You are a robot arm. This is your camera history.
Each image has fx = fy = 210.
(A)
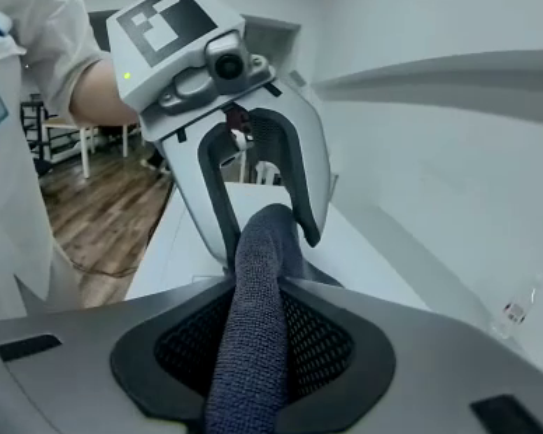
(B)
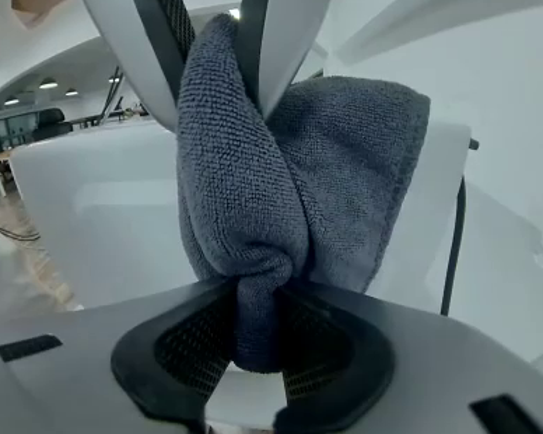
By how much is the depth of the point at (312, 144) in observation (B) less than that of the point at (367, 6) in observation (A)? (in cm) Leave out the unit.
79.8

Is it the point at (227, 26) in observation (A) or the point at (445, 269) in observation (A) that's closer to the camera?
point at (227, 26) in observation (A)

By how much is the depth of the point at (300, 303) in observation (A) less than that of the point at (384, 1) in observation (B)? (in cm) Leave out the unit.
59.3

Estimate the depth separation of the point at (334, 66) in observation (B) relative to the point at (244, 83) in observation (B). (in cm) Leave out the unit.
190.3

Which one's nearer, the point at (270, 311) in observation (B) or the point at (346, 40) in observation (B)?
point at (270, 311) in observation (B)

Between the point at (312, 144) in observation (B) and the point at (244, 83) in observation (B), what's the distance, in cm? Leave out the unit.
3.9

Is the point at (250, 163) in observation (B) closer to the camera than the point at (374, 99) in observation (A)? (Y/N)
Y

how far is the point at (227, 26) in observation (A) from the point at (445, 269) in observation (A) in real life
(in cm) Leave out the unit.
99.3

